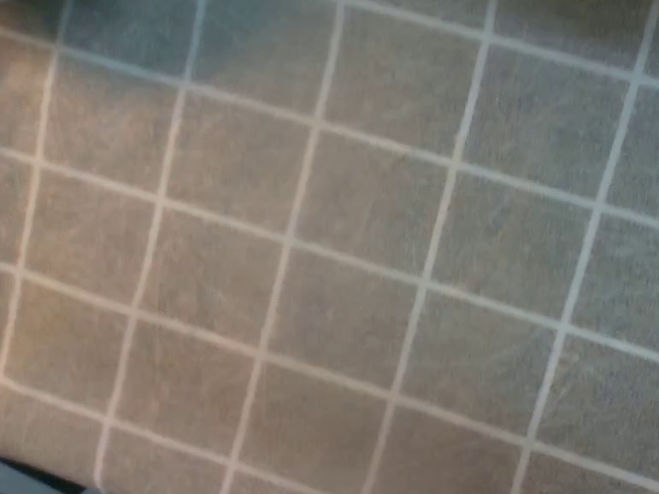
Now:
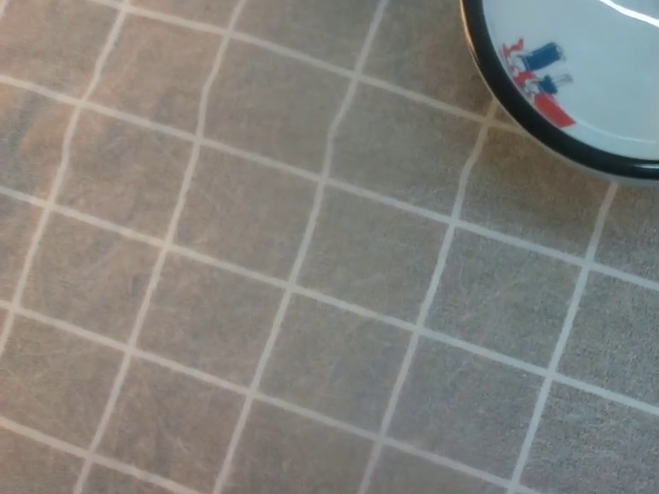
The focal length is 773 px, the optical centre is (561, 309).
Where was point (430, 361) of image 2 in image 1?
[470, 198]
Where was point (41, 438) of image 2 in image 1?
[83, 296]
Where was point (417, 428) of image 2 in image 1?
[461, 270]
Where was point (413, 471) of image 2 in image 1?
[459, 313]
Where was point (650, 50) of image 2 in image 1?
out of view
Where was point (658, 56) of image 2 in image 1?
out of view
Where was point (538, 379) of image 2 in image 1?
[586, 212]
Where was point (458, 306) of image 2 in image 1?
[496, 135]
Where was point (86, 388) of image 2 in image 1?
[121, 243]
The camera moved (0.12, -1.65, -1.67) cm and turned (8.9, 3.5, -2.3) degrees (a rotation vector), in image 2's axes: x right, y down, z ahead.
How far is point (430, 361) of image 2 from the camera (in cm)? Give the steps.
Same point in image 1: (470, 198)
Lens distortion: small
With the camera's turn undone = (470, 198) rotated by (-8.9, -3.5, 2.3) degrees = (425, 314)
Shift in y = 314 - 361 = -47 px
Pixels from centre = 314 - 309 = 5 px
Depth = (focal length · move down - pixels from centre · move ahead) / shift = (773 · (-1.65) - 5 · (-1.67)) / (-47) = (-1275.45 - (-8.35)) / (-47) = -1267.1 / (-47) = 27.0 cm
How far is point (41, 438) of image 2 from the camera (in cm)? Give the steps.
Same point in image 1: (83, 296)
Lens distortion: small
With the camera's turn undone = (83, 296) rotated by (-8.9, -3.5, 2.3) degrees = (9, 398)
Shift in y = 398 - 438 = -40 px
Pixels from centre = 398 - 309 = 89 px
Depth = (focal length · move down - pixels from centre · move ahead) / shift = (773 · (-1.65) - 89 · (-1.67)) / (-40) = (-1275.45 - (-148.63)) / (-40) = -1126.82 / (-40) = 28.2 cm
